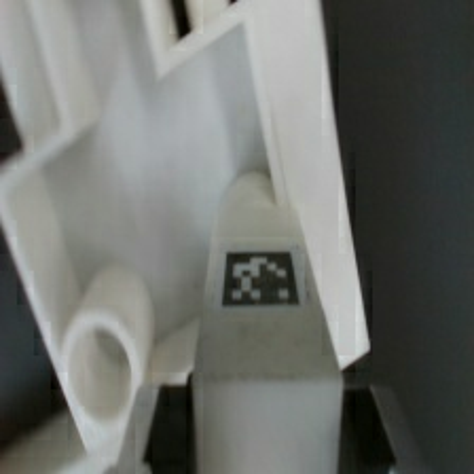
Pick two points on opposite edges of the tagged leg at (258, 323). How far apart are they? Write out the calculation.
Actual size: about 2.8 cm
Opposite edges: (202, 323), (326, 323)
Apparent size = 326 - 202 = 124 px
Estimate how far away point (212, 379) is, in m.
0.065
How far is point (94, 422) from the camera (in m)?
0.142
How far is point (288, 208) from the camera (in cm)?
12.7
